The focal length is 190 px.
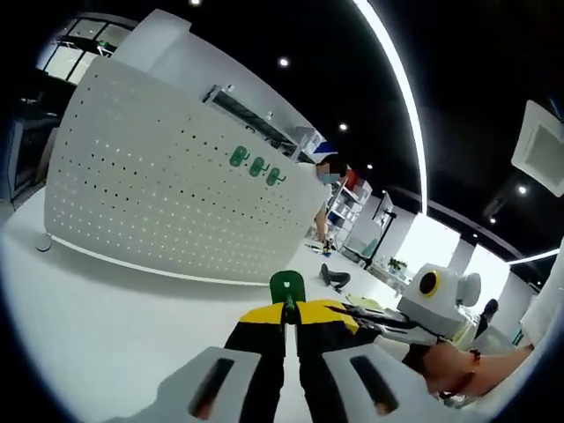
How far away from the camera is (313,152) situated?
3.125 m

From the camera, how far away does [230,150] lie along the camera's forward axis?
13.65 inches

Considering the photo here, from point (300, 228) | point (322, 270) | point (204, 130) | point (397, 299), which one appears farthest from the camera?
point (397, 299)

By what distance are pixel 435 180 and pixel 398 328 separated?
4427 millimetres

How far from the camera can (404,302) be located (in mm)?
158

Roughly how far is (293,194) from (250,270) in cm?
24.7

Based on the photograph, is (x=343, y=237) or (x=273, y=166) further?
(x=343, y=237)

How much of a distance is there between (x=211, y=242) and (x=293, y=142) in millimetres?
2571

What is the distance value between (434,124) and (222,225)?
3027 millimetres

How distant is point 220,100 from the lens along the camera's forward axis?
6.566ft

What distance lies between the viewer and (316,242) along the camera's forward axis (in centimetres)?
193.6

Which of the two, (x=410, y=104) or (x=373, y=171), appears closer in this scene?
(x=410, y=104)

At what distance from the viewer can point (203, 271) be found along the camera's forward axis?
420mm

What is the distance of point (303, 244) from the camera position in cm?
152.7

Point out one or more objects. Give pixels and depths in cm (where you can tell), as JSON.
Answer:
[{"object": "table", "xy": [105, 317]}, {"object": "white plate", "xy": [175, 189], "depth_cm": 31.1}, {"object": "green hook", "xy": [288, 286]}]

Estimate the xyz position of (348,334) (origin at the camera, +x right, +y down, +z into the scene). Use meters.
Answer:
(0.025, 0.047, 0.061)

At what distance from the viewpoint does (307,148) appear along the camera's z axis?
2.964 meters

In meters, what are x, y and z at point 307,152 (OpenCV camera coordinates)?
(0.338, -1.035, 2.944)
